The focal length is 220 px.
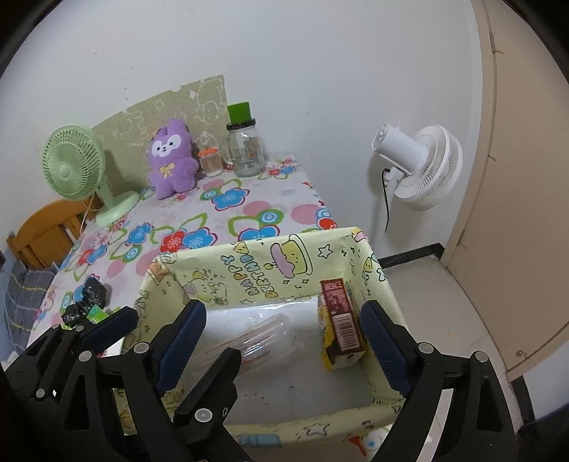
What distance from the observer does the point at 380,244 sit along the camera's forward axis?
1.015 meters

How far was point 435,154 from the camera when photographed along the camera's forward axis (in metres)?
0.466

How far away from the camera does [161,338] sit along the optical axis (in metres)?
0.077

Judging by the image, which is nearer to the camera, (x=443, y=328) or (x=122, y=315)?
(x=122, y=315)

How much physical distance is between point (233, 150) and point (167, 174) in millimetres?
187

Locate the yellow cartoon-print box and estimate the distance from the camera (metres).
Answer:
[249, 270], 0.202 metres

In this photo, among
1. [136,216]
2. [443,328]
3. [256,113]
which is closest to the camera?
[136,216]

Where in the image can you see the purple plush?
[171,158]

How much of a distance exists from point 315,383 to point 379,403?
0.064 m

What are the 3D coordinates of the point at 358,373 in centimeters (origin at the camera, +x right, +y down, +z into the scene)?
(6.8, 11.8, 16.5)

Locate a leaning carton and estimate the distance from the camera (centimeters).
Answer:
(340, 325), 16.2 centimeters

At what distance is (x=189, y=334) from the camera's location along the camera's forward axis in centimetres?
8.8

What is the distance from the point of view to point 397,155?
0.530m

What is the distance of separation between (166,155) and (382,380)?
0.626 meters

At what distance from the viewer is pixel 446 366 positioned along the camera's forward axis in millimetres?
54

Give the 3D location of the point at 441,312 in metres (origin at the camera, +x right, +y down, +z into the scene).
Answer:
(0.857, 0.370, 0.915)

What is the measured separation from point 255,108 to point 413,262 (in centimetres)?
121.4

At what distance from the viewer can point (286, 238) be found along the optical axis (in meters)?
0.189

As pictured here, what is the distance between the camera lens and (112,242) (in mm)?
414

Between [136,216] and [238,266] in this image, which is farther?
[136,216]
